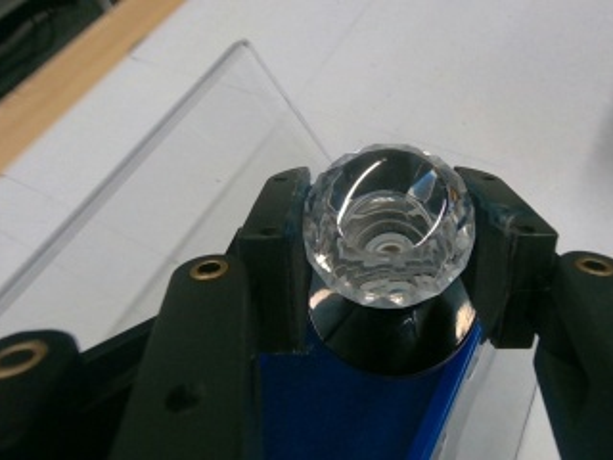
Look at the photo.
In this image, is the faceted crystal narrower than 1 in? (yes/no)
No
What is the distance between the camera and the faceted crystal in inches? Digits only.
3.5
